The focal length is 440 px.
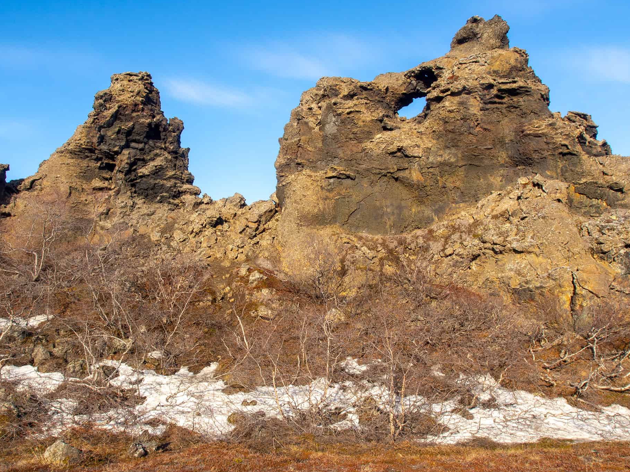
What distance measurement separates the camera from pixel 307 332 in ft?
67.2

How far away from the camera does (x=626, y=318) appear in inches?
810

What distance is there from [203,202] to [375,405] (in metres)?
22.2

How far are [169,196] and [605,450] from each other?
98.9 feet

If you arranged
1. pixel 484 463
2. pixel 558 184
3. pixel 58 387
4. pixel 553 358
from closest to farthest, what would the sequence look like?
1. pixel 484 463
2. pixel 58 387
3. pixel 553 358
4. pixel 558 184

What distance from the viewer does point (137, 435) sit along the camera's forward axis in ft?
47.4

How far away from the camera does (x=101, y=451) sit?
1304 centimetres

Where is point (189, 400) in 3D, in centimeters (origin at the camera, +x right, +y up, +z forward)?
(-503, -655, 1745)

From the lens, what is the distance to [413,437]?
15120 millimetres

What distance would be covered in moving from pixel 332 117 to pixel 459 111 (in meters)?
7.89

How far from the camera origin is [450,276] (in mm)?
24808

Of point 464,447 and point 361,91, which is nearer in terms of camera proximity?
point 464,447

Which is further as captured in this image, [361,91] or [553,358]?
[361,91]

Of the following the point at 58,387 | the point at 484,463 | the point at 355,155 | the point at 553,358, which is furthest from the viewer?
the point at 355,155

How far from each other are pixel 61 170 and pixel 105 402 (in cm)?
2288

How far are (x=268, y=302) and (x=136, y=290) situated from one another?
8.48 metres

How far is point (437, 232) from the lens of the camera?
26.9 metres

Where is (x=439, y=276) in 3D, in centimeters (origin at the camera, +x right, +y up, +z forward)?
(690, -224, 2510)

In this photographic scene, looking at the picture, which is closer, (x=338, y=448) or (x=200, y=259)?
(x=338, y=448)

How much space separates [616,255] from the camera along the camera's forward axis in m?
22.0

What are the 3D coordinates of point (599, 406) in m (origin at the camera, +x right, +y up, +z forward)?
(11.12, -6.69, 17.96)

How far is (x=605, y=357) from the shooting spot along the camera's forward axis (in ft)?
66.2

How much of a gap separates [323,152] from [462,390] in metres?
17.4
